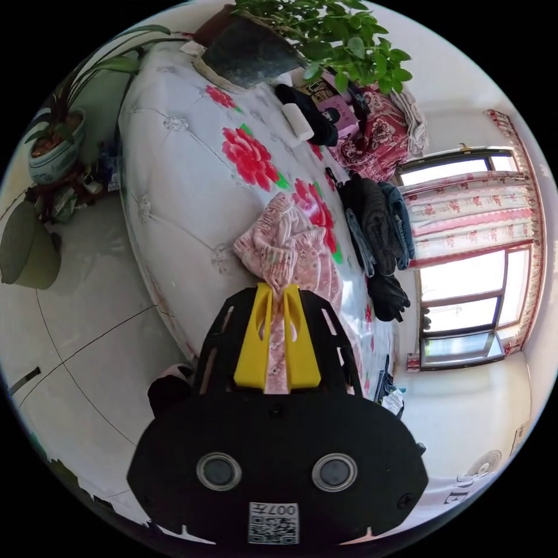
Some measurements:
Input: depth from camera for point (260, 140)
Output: Roughly 10.2 in
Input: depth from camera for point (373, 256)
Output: Roughly 27.1 in
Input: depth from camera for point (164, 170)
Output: Roughly 5.0 in
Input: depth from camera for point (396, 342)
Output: Roughly 80.4 in
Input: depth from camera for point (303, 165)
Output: Roughly 15.5 in
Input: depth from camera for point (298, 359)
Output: Roughly 2.7 in
